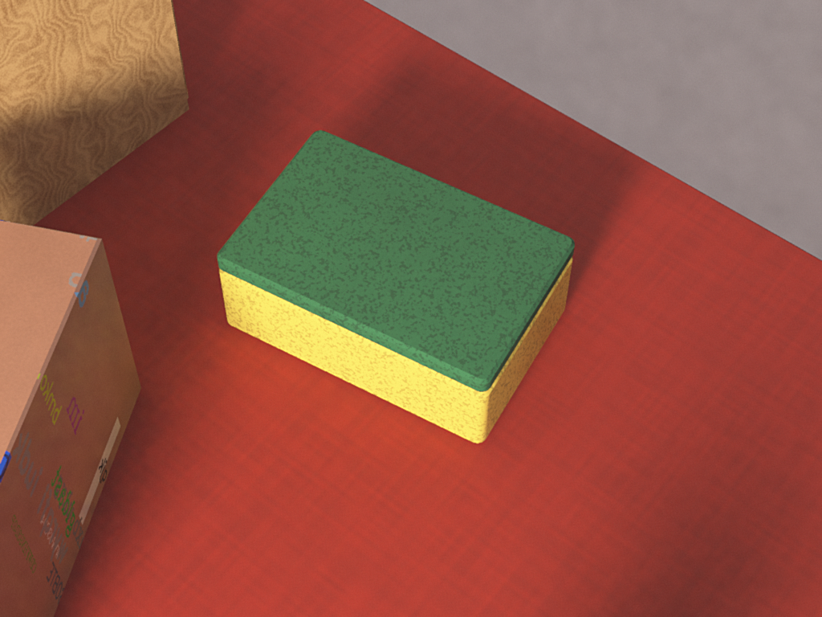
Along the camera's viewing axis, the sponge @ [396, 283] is 42.4 centimeters out.
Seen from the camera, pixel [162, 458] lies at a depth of 43.1 centimeters.
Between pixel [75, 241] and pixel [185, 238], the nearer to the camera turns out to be pixel [75, 241].
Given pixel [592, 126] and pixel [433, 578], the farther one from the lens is pixel [592, 126].
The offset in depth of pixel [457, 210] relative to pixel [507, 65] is -66.0 centimeters.
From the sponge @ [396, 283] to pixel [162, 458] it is 8.4 centimeters.
